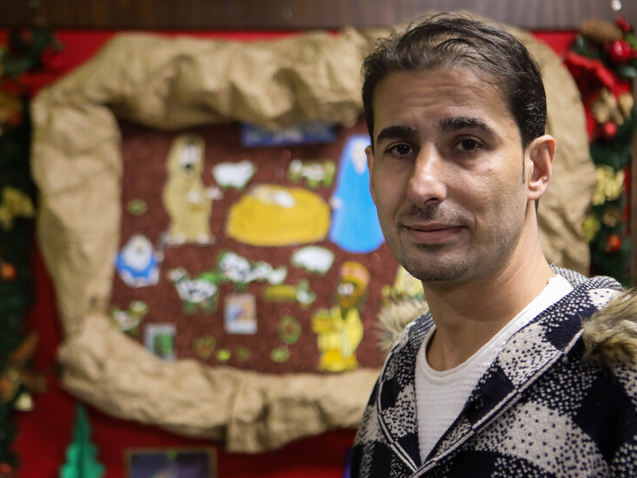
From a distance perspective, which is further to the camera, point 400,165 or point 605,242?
point 605,242

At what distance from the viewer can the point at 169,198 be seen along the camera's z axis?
2.32 metres

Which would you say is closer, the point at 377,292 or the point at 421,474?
the point at 421,474

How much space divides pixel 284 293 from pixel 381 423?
1.36m

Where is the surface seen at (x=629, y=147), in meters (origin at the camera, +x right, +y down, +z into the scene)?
(1.18, -0.35, 2.29)

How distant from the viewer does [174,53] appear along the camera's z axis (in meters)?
2.22

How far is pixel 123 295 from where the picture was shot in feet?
7.58

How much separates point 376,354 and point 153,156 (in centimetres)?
114

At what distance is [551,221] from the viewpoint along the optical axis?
220cm

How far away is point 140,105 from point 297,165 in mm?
622

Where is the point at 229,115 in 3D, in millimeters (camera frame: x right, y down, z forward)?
(-336, -465, 2269)

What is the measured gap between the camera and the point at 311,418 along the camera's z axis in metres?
2.16

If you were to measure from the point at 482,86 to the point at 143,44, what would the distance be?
174 cm

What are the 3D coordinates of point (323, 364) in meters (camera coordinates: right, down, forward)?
(0.02, 0.47, 2.26)

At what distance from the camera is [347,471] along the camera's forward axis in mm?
2245

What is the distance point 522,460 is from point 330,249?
63.0 inches

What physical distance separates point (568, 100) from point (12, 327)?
2235 millimetres

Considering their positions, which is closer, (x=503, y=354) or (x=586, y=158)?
(x=503, y=354)

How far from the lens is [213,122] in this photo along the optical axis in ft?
7.56

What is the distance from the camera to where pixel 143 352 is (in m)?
2.27

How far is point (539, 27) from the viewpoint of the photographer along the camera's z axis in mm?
2312
